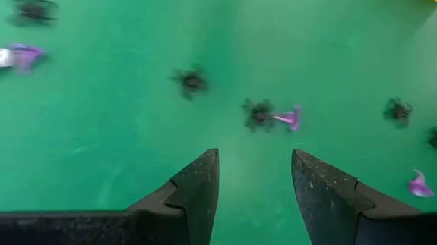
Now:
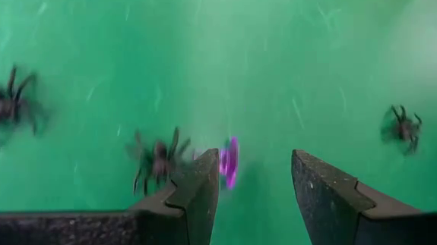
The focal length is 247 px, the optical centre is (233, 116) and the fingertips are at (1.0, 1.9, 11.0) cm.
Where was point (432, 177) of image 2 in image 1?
[417, 145]
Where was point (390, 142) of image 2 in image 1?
[388, 120]
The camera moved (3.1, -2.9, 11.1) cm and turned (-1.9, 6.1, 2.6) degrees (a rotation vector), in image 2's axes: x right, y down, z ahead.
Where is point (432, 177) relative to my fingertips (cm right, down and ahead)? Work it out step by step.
In image 1: (417, 145)
Lens distortion: small
With the camera's turn undone = (417, 145) rotated by (1.9, -6.1, -2.6) degrees = (379, 128)
Parallax in x = 379 − 432 = -53 px
Pixels from centre = 379 − 233 = 146 px
Depth = (focal length × move right − pixels from centre × move ahead) ÷ parallax = (247 × 3.1 − 146 × 11.1) ÷ (-53) = (765.7 − 1620.6) ÷ (-53) = -854.9 ÷ (-53) = 16.1 cm
Right of the camera ≈ 13.2 cm
Down from the camera ≈ 4.1 cm
Offset = (right, down, depth) − fingertips = (13.2, 4.1, 16.1) − (1.0, 1.9, 11.0) = (12.2, 2.2, 5.1) cm
Is that point where the fingertips would close? no
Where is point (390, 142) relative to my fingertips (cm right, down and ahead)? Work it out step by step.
In image 1: (388, 120)
Lens distortion: small
With the camera's turn undone = (388, 120) rotated by (1.9, -6.1, -2.6) degrees = (353, 106)
Parallax in x = 353 − 390 = -37 px
Pixels from centre = 353 − 233 = 120 px
Depth = (focal length × move right − pixels from centre × move ahead) ÷ parallax = (247 × 3.1 − 120 × 11.1) ÷ (-37) = (765.7 − 1332) ÷ (-37) = -566.3 ÷ (-37) = 15.3 cm
Right of the camera = (x − centre x) × depth ÷ focal length = (390 − 233) × 15.3 ÷ 247 = 9.7 cm
Down from the camera = (y − centre y) × depth ÷ focal length = (142 − 116) × 15.3 ÷ 247 = 1.6 cm
Offset = (right, down, depth) − fingertips = (9.7, 1.6, 15.3) − (1.0, 1.9, 11.0) = (8.7, -0.3, 4.3) cm
Is that point where the fingertips would close? no
